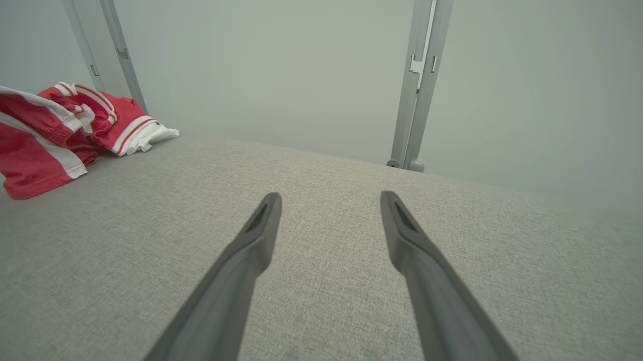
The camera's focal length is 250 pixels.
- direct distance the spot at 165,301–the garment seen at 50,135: 29.9 centimetres.
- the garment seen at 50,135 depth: 30.0 centimetres.
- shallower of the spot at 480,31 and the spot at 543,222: The spot at 543,222.
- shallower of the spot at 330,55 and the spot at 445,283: The spot at 445,283.
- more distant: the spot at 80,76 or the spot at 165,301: The spot at 80,76.
